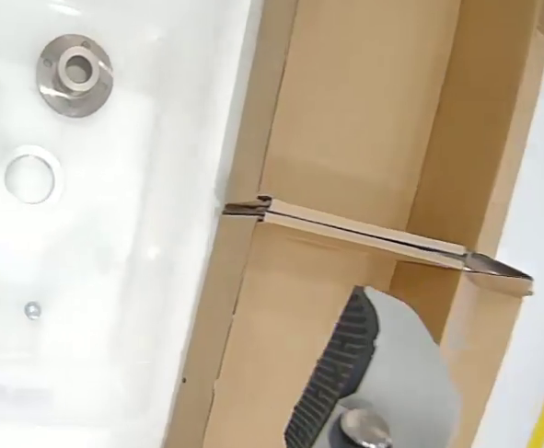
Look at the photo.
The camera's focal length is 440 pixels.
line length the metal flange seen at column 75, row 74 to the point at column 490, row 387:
625 mm
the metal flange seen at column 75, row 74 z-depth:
308 mm
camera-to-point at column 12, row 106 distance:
301 mm
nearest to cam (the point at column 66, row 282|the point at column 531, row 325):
the point at column 66, row 282
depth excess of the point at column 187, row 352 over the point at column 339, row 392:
292 mm
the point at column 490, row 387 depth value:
643 mm
